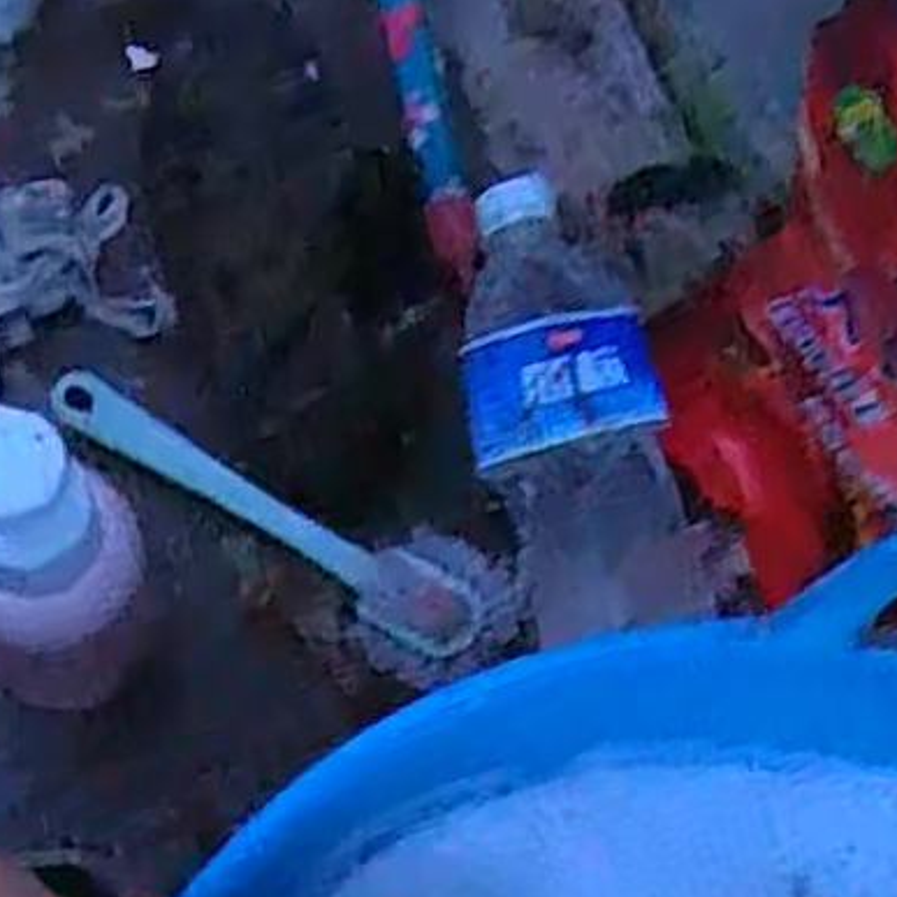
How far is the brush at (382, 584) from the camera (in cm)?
55.3
